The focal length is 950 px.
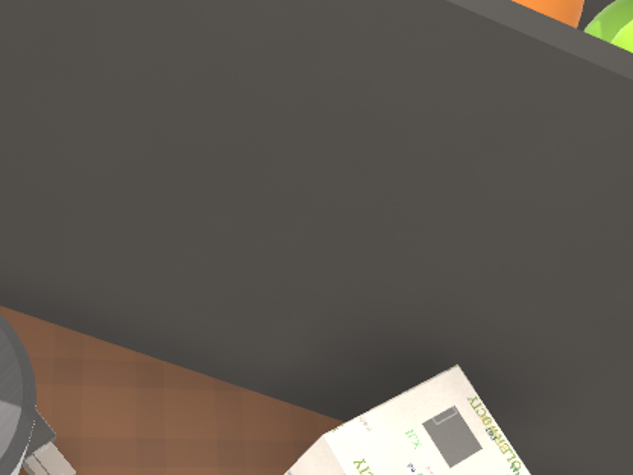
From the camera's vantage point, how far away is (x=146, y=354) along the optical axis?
39.3 cm

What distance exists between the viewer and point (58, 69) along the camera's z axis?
0.268 metres

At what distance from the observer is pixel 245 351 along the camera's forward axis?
0.376 metres

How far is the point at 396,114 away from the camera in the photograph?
25.9 centimetres

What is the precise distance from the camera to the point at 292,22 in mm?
240

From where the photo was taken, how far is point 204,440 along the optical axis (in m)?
0.383

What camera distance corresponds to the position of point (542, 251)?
295 millimetres

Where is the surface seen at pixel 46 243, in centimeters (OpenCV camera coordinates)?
(-9.6, 0.2, 34.0)

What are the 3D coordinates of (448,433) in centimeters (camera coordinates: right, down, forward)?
(4.6, 6.8, 33.3)

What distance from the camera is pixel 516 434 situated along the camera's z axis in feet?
1.285

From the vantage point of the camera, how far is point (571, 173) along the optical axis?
0.871 ft

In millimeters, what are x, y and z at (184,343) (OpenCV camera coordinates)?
(-52, 42, 380)
